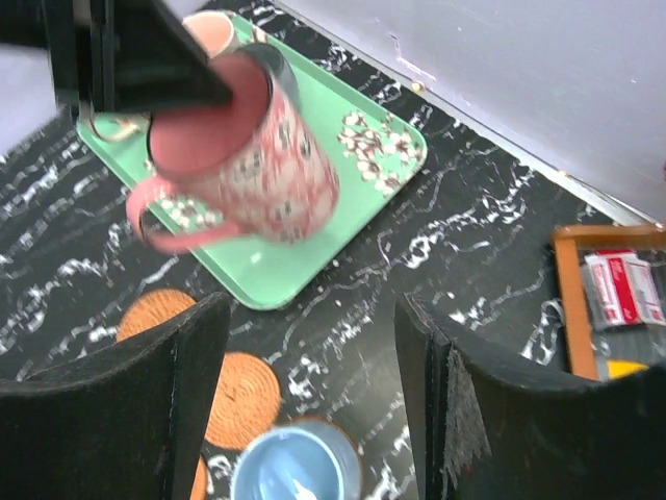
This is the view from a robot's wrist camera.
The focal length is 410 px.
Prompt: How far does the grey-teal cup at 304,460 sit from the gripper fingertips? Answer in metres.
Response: 0.305 m

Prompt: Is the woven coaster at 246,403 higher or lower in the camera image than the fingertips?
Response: lower

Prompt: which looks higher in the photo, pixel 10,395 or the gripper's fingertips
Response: the gripper's fingertips

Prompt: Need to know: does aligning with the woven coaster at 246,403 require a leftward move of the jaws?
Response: yes

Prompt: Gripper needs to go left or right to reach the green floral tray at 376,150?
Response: right

